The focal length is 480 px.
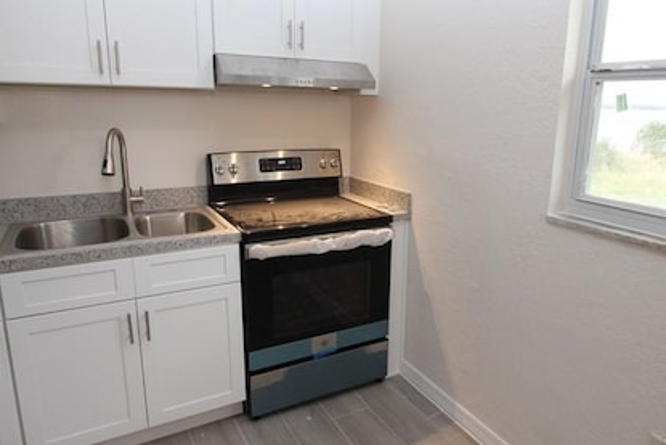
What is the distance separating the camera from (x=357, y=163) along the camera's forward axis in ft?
9.17

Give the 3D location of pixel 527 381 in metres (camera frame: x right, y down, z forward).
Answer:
(0.75, 0.61, 1.80)

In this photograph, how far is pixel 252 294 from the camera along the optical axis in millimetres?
2068

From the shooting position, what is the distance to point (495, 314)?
1912mm

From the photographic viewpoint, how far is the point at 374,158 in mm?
2607

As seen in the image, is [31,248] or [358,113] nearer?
[31,248]

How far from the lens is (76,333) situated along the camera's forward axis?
1.85m

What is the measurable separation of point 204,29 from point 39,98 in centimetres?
77

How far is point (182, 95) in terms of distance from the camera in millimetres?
2366

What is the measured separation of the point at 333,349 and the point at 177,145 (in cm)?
125

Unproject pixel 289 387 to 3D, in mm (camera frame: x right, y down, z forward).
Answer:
(-190, 757, 2252)

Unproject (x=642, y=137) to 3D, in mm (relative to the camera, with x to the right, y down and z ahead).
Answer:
(949, -260, 1382)

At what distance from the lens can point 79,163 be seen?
2268 millimetres

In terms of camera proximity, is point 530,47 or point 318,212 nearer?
point 530,47

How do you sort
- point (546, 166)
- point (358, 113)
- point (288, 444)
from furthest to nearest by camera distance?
point (358, 113)
point (288, 444)
point (546, 166)

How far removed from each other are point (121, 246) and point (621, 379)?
1.78 metres

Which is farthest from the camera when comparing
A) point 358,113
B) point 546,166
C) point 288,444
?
point 358,113

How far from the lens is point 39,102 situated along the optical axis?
2153 mm

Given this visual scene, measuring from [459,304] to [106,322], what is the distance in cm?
142

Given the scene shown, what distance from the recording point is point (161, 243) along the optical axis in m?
1.90

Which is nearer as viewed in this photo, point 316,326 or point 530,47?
point 530,47

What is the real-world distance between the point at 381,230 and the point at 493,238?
55cm

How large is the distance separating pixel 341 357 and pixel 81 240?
52.0 inches
